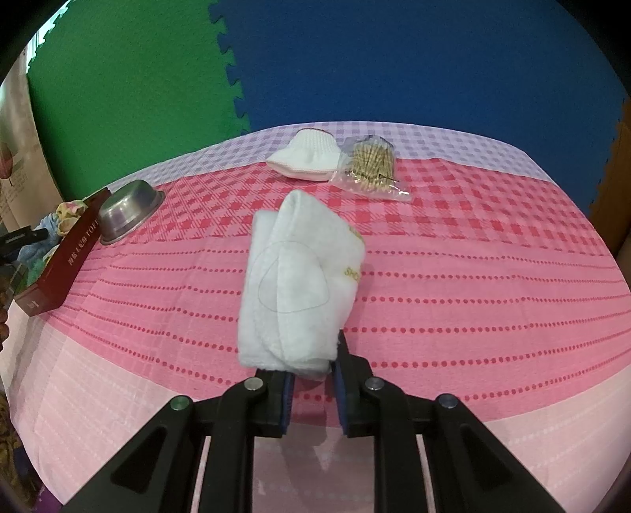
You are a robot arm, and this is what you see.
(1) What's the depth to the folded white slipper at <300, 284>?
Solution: 9.9 cm.
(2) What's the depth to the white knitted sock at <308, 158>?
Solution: 24.5 cm.
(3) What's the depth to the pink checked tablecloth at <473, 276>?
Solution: 14.5 cm.
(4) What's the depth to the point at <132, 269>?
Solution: 20.0 cm.
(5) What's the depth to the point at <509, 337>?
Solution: 11.2 cm.
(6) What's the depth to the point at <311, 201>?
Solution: 11.7 cm.
